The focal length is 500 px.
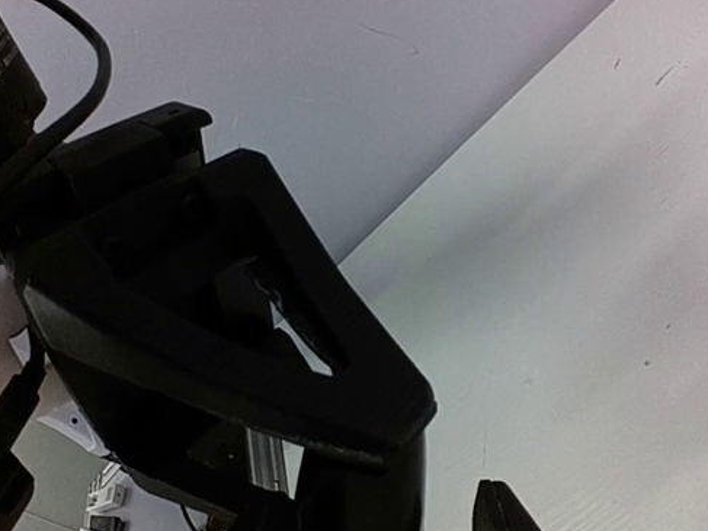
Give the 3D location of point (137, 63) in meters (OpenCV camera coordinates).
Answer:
(-0.218, -0.200, 0.440)

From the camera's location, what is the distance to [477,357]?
0.37 meters

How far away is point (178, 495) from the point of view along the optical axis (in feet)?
0.40

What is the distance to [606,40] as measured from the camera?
438 millimetres

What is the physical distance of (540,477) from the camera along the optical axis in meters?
0.28

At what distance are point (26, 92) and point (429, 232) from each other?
16.16 inches

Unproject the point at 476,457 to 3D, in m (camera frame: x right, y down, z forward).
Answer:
(0.085, 0.135, 0.327)

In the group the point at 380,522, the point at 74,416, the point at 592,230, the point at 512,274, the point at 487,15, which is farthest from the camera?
the point at 487,15

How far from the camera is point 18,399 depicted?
4.33 inches

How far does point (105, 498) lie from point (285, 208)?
851 millimetres

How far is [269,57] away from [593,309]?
376 millimetres

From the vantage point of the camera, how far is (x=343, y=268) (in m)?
0.59

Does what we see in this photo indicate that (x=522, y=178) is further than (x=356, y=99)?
No

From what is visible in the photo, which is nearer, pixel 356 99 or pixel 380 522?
pixel 380 522

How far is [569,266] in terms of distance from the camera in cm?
35.0

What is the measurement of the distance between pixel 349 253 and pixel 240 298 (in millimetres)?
471

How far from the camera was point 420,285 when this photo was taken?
0.47 m

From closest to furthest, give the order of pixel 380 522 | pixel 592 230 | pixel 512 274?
1. pixel 380 522
2. pixel 592 230
3. pixel 512 274

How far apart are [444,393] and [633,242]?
0.603 feet

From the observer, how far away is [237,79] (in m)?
0.47

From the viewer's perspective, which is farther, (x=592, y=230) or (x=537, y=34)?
(x=537, y=34)

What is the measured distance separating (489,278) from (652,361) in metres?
0.17

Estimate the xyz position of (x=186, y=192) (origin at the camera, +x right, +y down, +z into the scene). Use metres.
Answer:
(-0.037, -0.016, 0.105)
